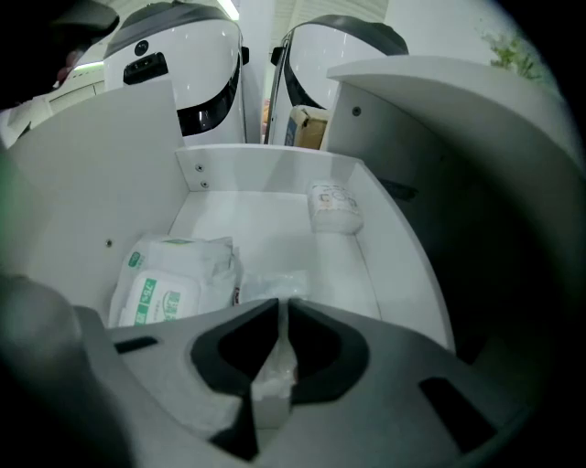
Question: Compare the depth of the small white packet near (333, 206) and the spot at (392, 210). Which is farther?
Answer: the small white packet near (333, 206)

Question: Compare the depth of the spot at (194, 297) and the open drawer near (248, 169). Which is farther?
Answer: the open drawer near (248, 169)

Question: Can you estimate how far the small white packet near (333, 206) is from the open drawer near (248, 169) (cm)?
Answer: 14 centimetres

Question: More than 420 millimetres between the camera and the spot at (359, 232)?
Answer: no

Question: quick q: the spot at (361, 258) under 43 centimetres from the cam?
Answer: yes

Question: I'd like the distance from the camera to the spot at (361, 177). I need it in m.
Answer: 0.19 metres

